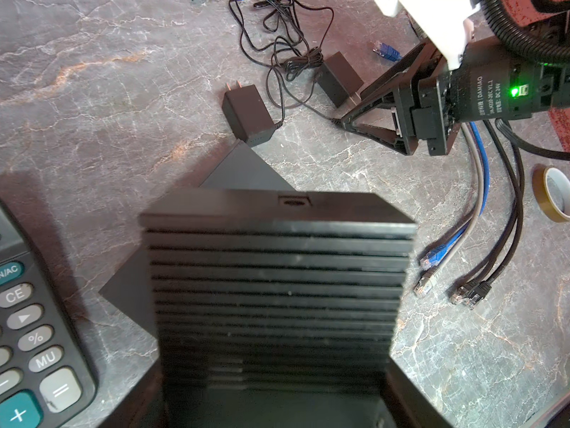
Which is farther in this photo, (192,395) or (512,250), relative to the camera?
(512,250)

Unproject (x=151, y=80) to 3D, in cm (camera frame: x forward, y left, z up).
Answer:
(22.9, 13.3, 12.4)

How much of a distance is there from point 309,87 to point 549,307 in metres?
0.459

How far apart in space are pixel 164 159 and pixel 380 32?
38.1 centimetres

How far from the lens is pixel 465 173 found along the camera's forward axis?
0.382 metres

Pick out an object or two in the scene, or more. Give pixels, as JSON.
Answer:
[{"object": "switch", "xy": [277, 282]}]

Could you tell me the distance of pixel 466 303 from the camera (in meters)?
0.314

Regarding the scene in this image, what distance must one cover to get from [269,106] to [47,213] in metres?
0.226

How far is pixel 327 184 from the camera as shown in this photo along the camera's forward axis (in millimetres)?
282

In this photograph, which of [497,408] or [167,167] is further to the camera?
[497,408]

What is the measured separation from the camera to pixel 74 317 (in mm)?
168

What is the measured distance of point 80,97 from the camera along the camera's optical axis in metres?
0.202

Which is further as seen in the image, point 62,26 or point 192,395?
point 62,26

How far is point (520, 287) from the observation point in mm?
368

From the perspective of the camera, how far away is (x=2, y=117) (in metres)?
0.176

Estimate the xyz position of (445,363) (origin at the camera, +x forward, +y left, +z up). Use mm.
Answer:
(287, -181, -159)

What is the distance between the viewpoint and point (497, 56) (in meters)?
0.189

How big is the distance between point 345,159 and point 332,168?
2.4 centimetres
